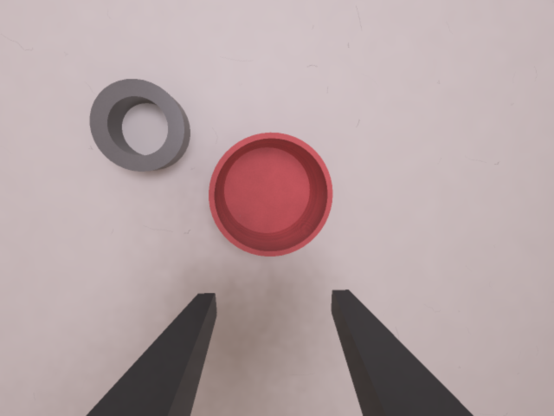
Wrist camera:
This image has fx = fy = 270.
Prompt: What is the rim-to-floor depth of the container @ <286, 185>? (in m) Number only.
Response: 0.028

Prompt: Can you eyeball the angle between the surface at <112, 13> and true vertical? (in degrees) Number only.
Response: 90

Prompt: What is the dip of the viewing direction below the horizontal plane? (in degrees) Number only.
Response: 78

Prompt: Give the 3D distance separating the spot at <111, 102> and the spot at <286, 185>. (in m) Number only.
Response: 0.112

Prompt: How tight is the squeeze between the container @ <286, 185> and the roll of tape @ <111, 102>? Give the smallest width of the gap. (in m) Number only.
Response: 0.024

